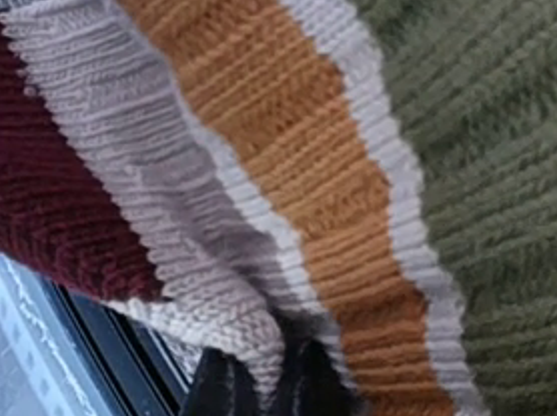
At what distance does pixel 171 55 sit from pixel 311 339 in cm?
3.6

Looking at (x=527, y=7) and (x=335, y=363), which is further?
(x=335, y=363)

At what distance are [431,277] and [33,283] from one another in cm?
16.5

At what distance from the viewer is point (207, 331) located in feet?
0.260

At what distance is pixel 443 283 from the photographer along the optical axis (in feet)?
0.203

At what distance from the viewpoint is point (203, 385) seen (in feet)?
0.219

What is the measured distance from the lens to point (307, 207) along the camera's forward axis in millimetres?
74

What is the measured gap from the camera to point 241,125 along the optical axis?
76 millimetres

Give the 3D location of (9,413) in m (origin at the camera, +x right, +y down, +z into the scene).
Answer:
(-0.132, 0.105, 0.315)

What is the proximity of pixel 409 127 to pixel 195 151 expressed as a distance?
1.23 inches

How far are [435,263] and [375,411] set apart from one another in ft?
0.079

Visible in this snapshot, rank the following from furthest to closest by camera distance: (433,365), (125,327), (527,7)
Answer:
(125,327) → (433,365) → (527,7)

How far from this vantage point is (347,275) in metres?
0.073

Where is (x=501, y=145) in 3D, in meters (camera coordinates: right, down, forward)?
(0.017, -0.005, 0.052)

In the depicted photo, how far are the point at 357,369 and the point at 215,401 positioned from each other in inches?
0.77

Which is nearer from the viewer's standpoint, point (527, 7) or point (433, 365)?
point (527, 7)

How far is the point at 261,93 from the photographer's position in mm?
72

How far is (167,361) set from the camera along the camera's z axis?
14.7cm

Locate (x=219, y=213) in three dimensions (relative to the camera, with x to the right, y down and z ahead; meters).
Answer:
(-0.007, 0.001, 0.083)

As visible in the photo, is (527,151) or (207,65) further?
(207,65)

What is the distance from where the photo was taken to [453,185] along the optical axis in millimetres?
57

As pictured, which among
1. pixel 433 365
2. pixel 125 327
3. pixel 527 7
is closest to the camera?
pixel 527 7
